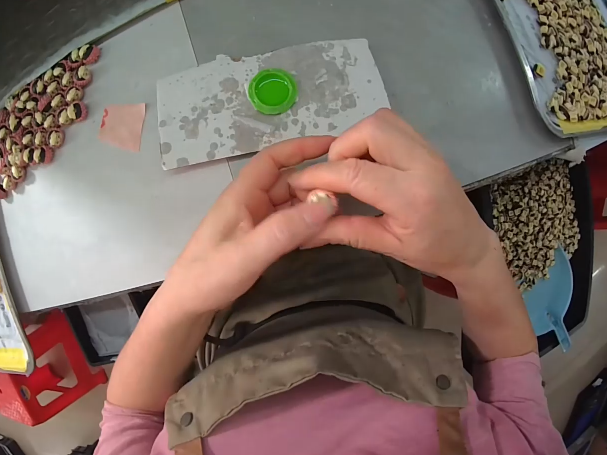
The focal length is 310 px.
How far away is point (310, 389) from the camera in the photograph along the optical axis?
20.4 cm

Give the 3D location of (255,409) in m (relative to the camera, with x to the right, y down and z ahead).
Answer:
(-0.029, 0.132, 0.192)

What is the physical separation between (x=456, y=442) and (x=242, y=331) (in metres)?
0.277

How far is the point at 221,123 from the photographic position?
0.231 meters

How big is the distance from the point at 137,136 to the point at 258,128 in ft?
0.383

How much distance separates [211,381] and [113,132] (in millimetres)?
242

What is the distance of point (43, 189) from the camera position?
0.799ft

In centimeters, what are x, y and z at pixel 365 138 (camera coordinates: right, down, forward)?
(3.6, -4.9, 16.6)

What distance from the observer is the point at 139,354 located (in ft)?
0.724

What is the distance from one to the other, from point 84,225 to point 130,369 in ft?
0.494

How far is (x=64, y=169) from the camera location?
0.793 ft

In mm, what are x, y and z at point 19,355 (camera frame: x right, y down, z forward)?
(-393, 193, 266)

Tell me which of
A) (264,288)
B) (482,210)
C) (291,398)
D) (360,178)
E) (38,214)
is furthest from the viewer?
(482,210)

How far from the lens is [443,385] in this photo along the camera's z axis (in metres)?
0.189

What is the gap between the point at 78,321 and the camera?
2.238ft

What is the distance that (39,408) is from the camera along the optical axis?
728 millimetres

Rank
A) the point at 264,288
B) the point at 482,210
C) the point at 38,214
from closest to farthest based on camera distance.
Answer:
1. the point at 38,214
2. the point at 264,288
3. the point at 482,210

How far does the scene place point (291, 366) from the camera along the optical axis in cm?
18.7

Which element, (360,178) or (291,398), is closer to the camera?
(360,178)

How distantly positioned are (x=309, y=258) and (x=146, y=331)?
0.685 feet

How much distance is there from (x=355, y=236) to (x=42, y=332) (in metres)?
1.398

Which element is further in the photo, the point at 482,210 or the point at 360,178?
the point at 482,210

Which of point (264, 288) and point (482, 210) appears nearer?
point (264, 288)
